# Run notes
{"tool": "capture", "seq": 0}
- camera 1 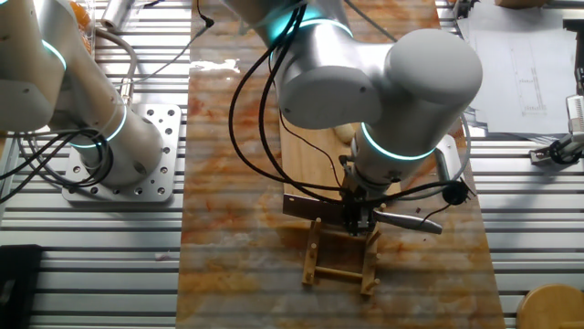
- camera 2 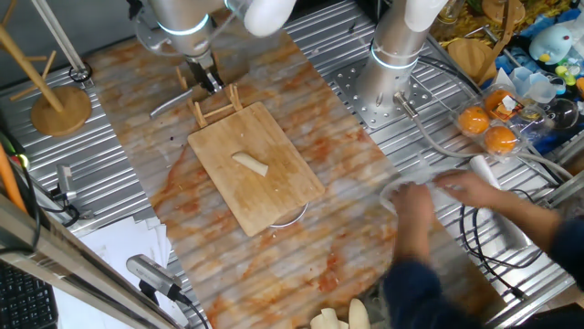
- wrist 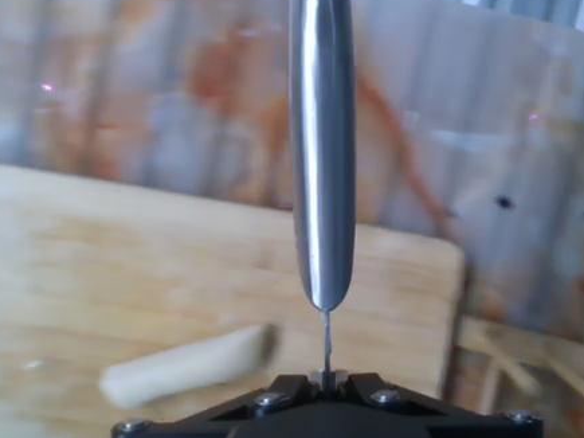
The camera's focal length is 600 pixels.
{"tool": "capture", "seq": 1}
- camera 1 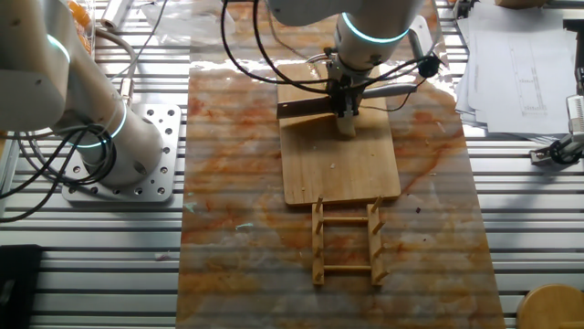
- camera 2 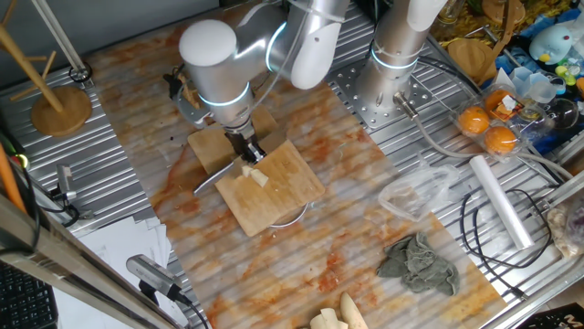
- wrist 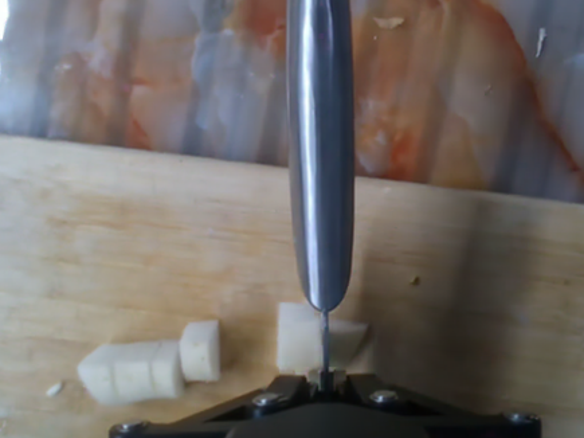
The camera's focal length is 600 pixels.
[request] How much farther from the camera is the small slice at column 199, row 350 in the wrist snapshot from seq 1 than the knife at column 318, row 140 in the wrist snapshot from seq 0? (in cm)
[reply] 12.7 cm
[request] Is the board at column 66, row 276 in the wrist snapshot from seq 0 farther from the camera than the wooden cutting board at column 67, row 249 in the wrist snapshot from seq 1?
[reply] yes
